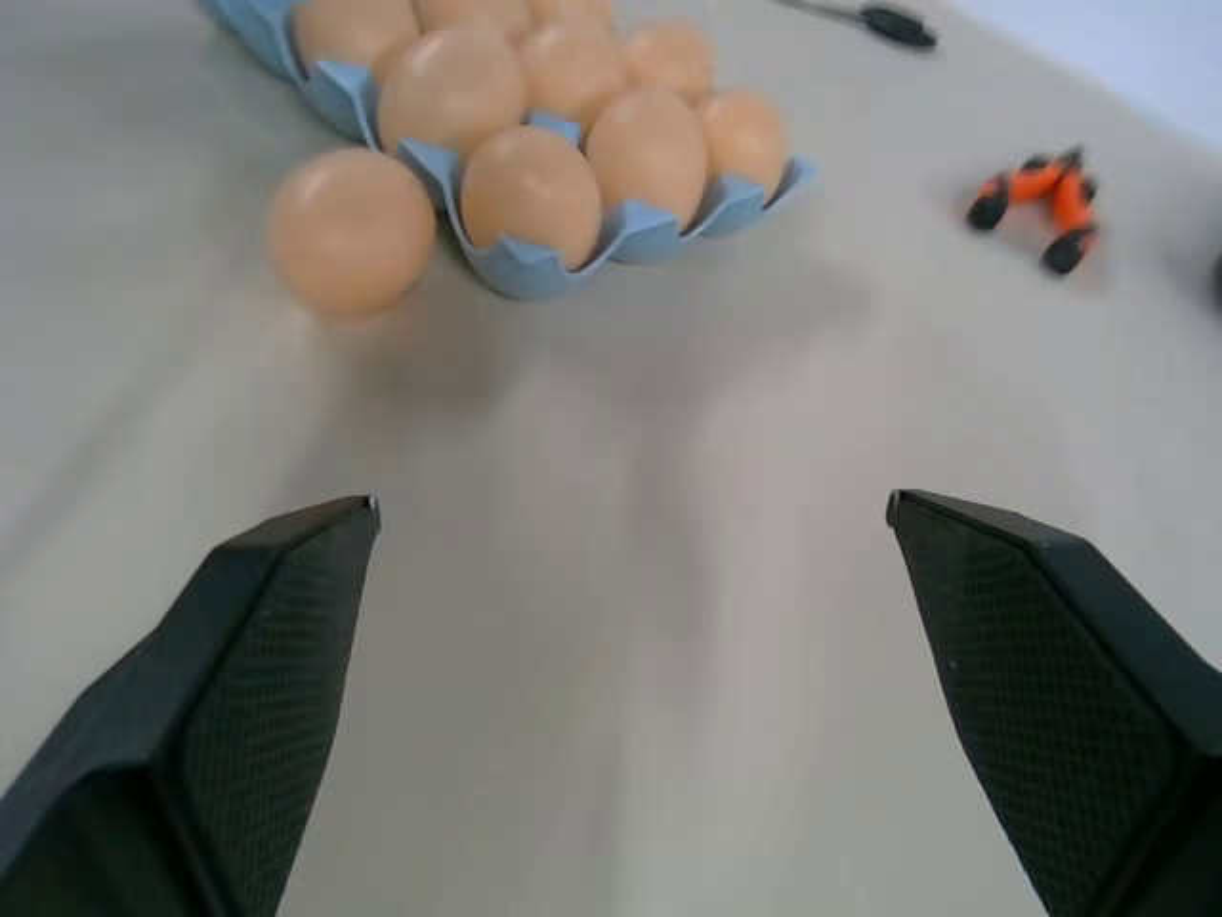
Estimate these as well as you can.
Question: width of the loose egg in meters? Leave out the unit.
Answer: 0.043

Question: What's the range from the camera to the loose egg in meters? Leave out the unit.
Answer: 0.189

